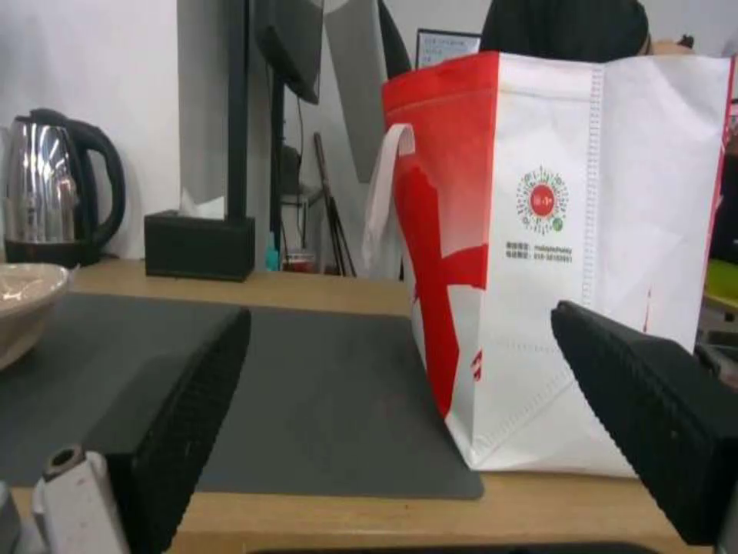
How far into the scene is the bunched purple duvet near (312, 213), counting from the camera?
not found

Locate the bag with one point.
(569, 254)

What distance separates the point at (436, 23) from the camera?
268.9 centimeters

